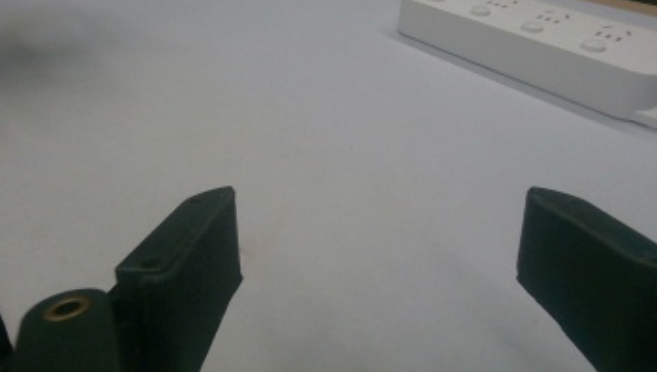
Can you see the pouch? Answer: Nope.
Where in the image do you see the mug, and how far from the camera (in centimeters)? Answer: There isn't a mug in this view.
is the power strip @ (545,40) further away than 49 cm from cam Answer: Nope.
